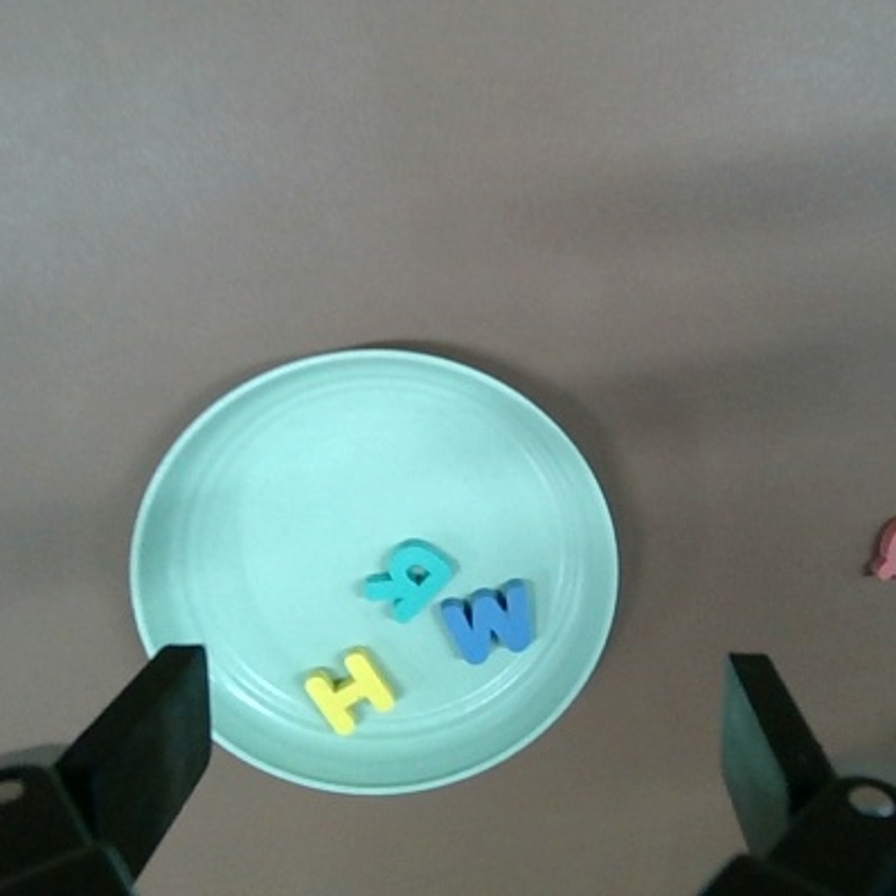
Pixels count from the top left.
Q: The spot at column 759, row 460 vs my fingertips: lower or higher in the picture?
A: Higher.
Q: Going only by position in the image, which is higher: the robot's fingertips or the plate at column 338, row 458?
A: The plate at column 338, row 458.
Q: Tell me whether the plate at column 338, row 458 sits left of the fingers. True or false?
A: True.
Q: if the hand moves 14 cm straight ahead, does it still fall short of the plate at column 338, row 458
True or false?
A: True.
